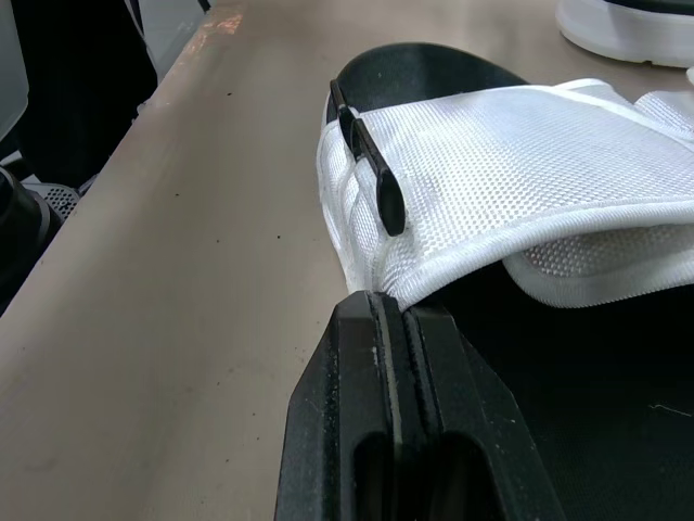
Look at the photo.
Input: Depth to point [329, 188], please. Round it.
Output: about 0.12 m
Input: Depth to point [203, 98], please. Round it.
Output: about 0.22 m
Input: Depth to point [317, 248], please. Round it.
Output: about 0.15 m
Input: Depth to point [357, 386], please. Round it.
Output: about 0.06 m
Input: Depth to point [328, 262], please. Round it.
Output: about 0.15 m
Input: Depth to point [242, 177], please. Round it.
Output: about 0.18 m
